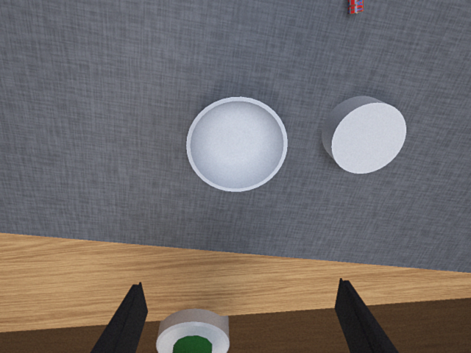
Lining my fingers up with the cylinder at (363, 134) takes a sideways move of 102 millimeters to the right.
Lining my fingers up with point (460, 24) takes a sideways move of 172 millimeters to the right.
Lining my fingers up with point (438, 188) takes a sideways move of 204 millimeters to the right.
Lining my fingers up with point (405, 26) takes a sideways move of 128 millimeters to the right.
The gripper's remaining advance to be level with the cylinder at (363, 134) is 141 millimeters.
